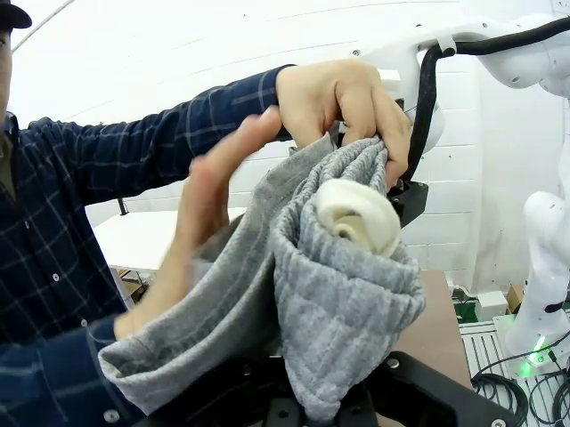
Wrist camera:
Query: distance pixel (406,26) and pixel (76,78)
[m]
Result: Best guess: 2.24 meters.
Query: Estimate the distance from the camera to pixel (76,78). [m]
Result: Looks like 1.89 meters.
Query: Give me the range from the camera to pixel (329,36). [m]
Result: About 1.50 meters from the camera.
Query: Depth estimate for pixel (148,13), please. [m]
Result: Maybe 1.61 meters.
Query: Pixel (406,26) — depth in m?
Result: That's 1.37 meters.
Query: Where along the depth axis is pixel (497,258), counting from the camera in m?
Result: Its depth is about 1.58 meters.
